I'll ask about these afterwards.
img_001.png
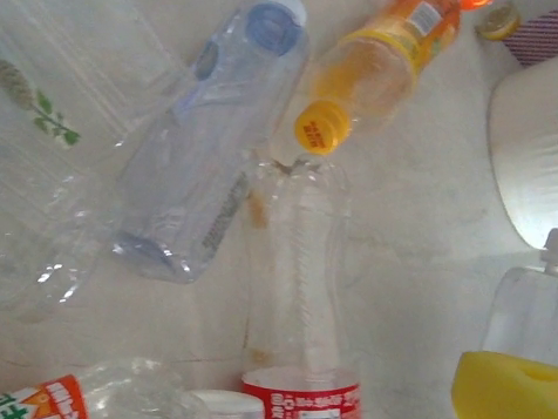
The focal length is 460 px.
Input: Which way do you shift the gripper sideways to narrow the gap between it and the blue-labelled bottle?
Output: left
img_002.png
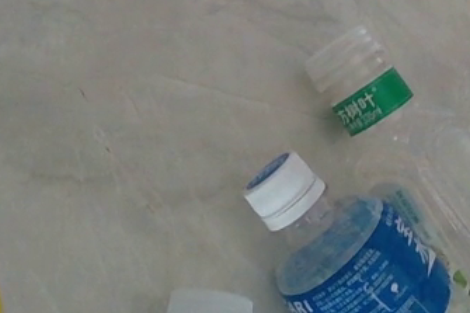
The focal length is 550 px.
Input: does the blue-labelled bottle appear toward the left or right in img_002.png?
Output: right
